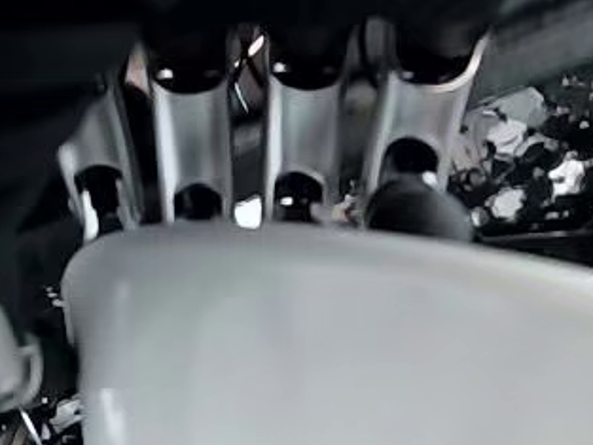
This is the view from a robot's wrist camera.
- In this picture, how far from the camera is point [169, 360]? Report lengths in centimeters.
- 10.2 cm
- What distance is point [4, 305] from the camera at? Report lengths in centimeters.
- 8.1 cm
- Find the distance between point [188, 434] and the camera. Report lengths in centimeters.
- 10.1 cm
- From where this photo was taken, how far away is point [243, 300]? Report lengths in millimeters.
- 95 mm
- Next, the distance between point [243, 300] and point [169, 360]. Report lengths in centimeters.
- 2.0 cm
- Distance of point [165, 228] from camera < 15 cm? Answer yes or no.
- yes
